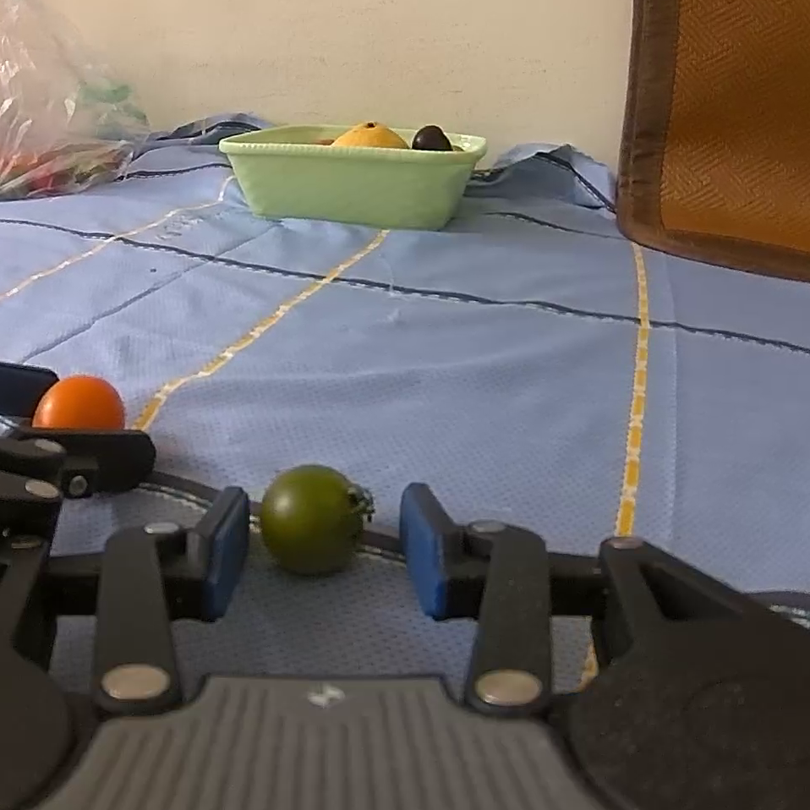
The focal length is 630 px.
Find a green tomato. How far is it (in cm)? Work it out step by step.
Position in the image: (311, 518)
Opposite edges: (261, 500), (359, 541)
Span in the image = √((359 - 261)² + (541 - 500)²) = 106 px
Physical span ≈ 2.4 cm
Depth = focal length × physical span / span in the image = 630 × 2.4 / 106 = 14.3 cm
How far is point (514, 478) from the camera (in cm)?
17.7
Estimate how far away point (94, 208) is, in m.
0.46
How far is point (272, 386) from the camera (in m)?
0.22
